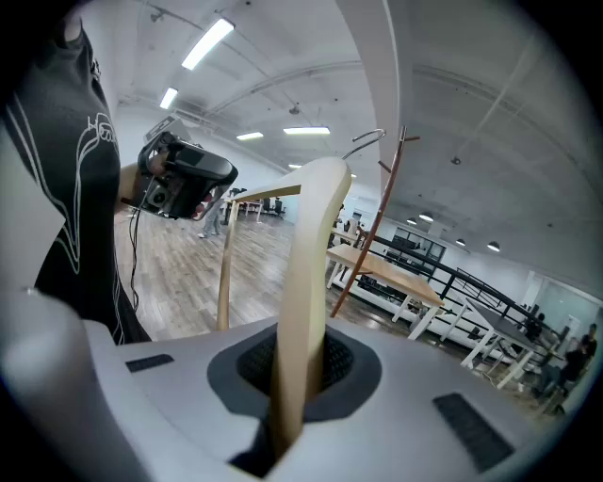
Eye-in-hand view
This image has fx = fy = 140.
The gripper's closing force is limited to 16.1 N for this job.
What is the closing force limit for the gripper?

16.1 N

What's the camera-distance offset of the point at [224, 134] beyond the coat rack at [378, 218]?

3.23m

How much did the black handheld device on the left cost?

I can't tell its price from the photo.

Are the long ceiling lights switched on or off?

The long ceiling lights are switched on.

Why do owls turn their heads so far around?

Owls turn their heads because their eyes can barely move in their sockets.

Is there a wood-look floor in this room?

Yes, there is.

